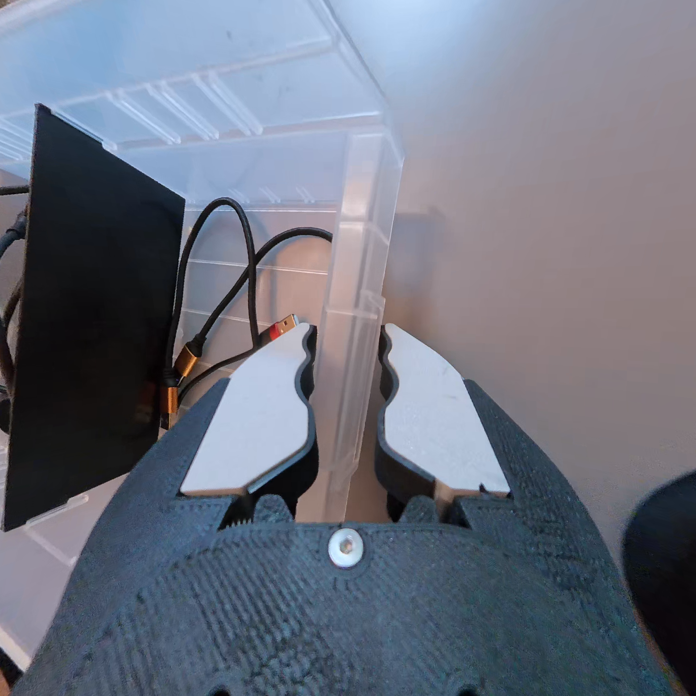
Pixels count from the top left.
Tell me how far into the scene the black divider panel @ (94,320) sits, measured from the camera.
Answer: The black divider panel @ (94,320) sits about 0.154 meters away.
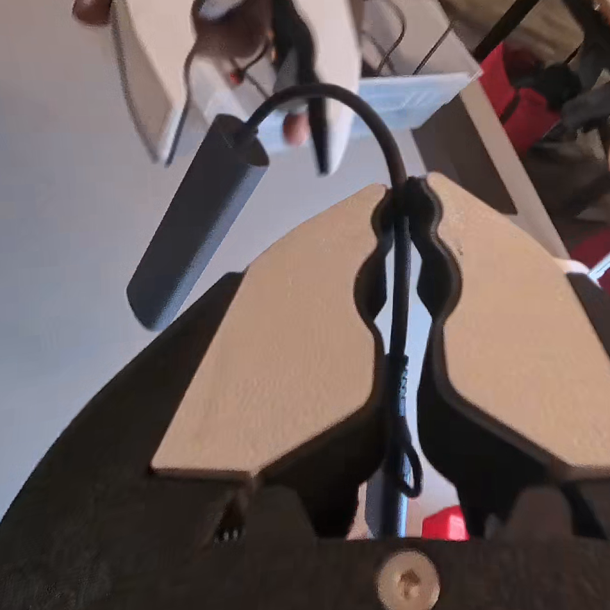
Tell me how far into the scene the point at (401,362) sits, measured from the camera.
Answer: The point at (401,362) sits about 0.132 meters away.
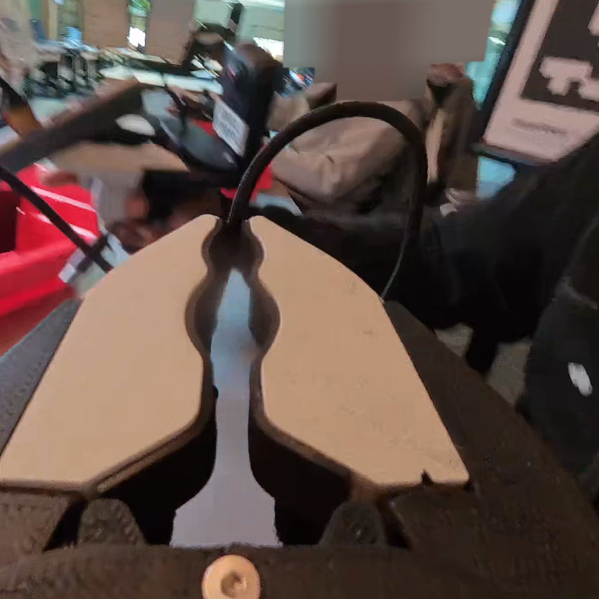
Tell me how far into the scene the point at (116,65) sits, measured from the camera.
Answer: The point at (116,65) sits about 3.330 meters away.
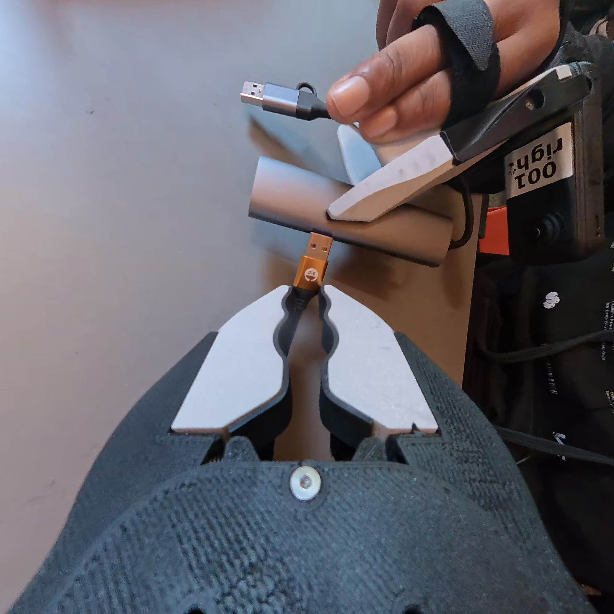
Tell me how far into the scene the orange USB plug @ (311,270) sits, measured from the camera.
Answer: The orange USB plug @ (311,270) sits about 0.135 meters away.
